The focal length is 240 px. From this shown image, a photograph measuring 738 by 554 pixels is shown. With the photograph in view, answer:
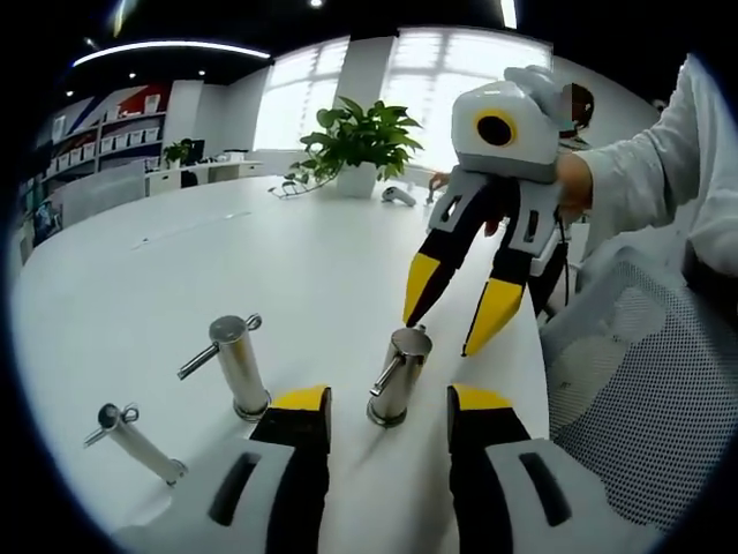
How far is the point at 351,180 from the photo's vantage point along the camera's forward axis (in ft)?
2.464

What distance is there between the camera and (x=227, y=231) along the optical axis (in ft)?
1.168

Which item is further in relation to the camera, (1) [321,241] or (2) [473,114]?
(1) [321,241]

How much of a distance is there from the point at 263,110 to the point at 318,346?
455.5 cm

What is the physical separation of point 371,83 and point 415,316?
3.068 meters

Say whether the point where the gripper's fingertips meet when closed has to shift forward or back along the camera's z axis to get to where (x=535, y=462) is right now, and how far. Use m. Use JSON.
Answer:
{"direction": "back", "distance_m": 0.067}

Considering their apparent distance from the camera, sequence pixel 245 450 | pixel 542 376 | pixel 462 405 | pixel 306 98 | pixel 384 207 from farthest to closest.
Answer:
pixel 306 98 > pixel 384 207 > pixel 542 376 > pixel 462 405 > pixel 245 450

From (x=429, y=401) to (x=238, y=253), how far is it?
300mm

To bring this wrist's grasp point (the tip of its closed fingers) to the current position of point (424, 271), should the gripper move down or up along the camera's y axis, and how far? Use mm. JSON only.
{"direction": "up", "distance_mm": 65}

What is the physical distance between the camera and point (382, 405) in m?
0.127

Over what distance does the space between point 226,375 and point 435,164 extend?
2.544 metres

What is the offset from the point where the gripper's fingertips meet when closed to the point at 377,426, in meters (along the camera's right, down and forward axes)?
(-0.008, 0.030, 0.016)

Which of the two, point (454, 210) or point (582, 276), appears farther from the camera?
point (582, 276)

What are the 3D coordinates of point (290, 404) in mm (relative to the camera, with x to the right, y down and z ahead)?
(-40, 52, 89)

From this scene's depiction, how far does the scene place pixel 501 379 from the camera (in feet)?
0.603

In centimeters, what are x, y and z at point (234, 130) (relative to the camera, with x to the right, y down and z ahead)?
(-289.7, -291.1, 335.6)

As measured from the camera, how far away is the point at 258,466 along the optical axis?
0.158 feet

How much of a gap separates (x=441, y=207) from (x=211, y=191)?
2.843 ft

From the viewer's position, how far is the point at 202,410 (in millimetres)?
105

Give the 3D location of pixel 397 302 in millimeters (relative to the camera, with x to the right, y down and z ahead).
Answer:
(13, 22, 264)

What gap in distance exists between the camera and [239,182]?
0.857 metres

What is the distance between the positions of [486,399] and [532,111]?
0.158m

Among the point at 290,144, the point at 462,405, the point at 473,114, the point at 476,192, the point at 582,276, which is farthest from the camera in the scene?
the point at 290,144

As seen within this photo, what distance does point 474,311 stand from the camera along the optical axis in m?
0.278

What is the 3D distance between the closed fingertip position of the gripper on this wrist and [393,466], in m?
0.046

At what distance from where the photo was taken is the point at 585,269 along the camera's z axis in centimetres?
118.1

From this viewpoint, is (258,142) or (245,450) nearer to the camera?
(245,450)
